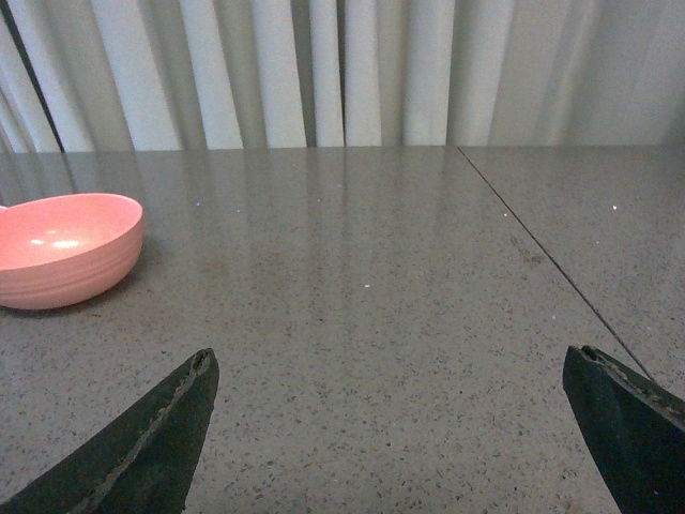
**Question:** How much more must the gripper move forward for its fingers to be level with the bowl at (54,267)?
**Answer:** Around 162 millimetres.

**Question:** left/right distance from the fingertips to the bowl
**Answer:** 198 millimetres to the left.

